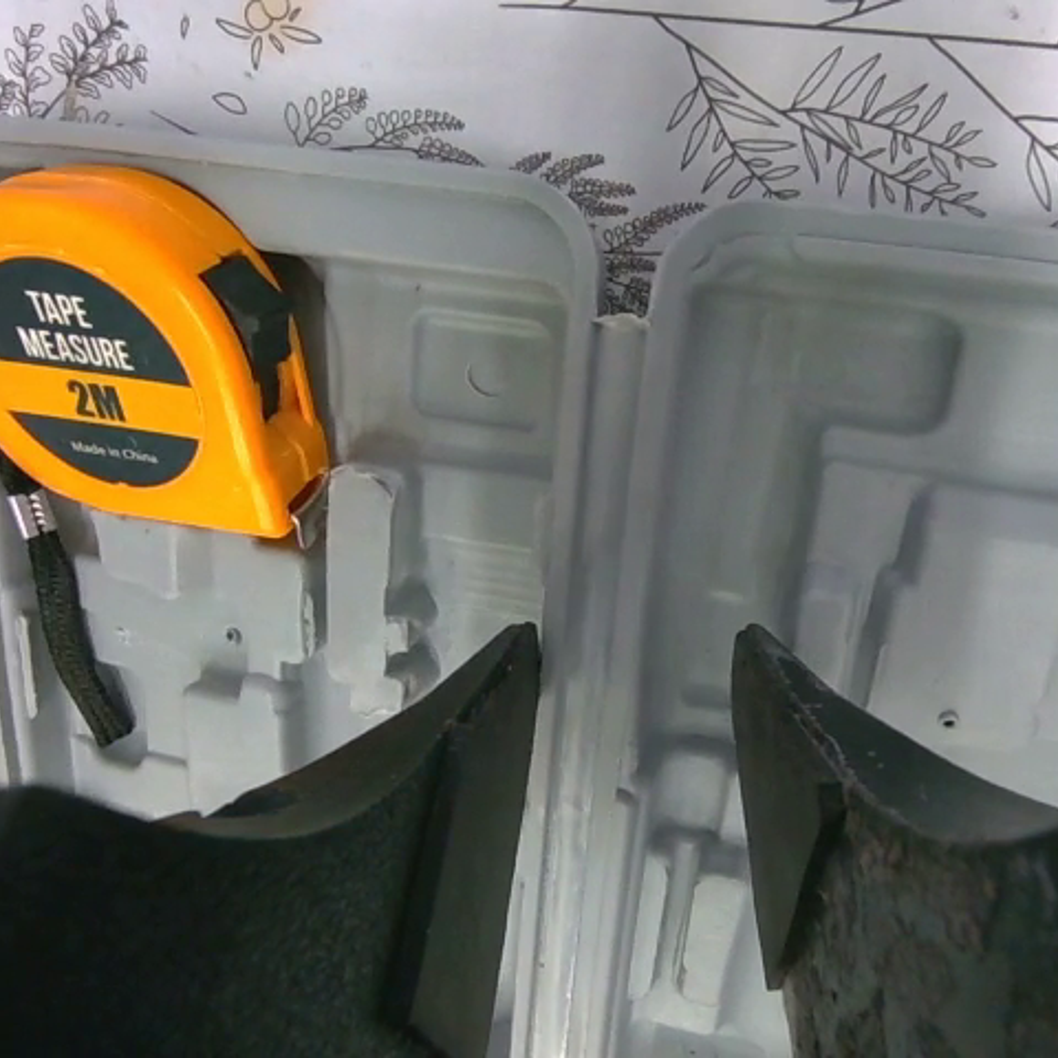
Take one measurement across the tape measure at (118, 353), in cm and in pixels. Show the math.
Physical size ≈ 5.8 cm
Endpoints: (71, 168), (160, 518)
Size in pixels = √((160 − 71)² + (518 − 168)²) = 361 px
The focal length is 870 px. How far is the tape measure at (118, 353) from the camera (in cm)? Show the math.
Distance from the camera = focal length × physical size ÷ size in pixels = 870 × 5.8 ÷ 361 = 14.0 cm
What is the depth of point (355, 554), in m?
0.159
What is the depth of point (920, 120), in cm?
13.4
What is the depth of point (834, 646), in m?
0.147
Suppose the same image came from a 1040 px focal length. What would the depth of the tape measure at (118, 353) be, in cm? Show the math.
Distance from the camera = focal length × physical size ÷ size in pixels = 1040 × 5.8 ÷ 361 = 16.7 cm
